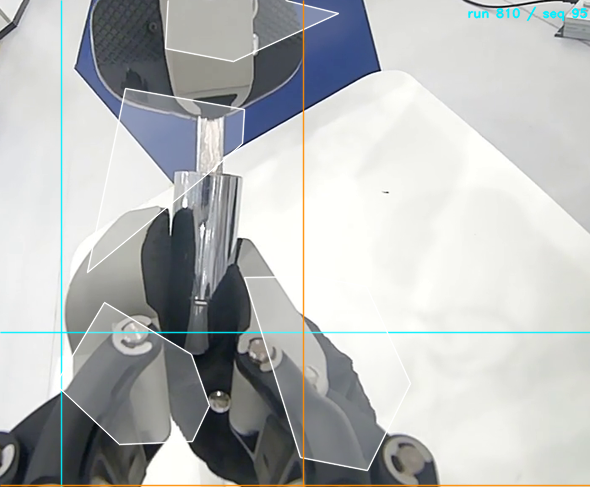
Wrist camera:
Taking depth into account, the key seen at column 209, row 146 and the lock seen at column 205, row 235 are 2.8 centimetres apart.
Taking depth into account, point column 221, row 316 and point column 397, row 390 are 30.4 centimetres apart.
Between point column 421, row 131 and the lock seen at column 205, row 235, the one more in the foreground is the lock seen at column 205, row 235.
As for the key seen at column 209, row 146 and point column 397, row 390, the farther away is point column 397, row 390.
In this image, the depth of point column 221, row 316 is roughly 10.7 centimetres.
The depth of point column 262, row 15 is 12.1 centimetres.
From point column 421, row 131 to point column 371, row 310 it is 24.0 centimetres.
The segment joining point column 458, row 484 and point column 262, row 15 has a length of 34.2 centimetres.
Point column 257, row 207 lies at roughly 55.6 centimetres from the camera.
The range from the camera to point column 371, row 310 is 42.2 centimetres.
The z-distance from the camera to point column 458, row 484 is 32.0 centimetres.
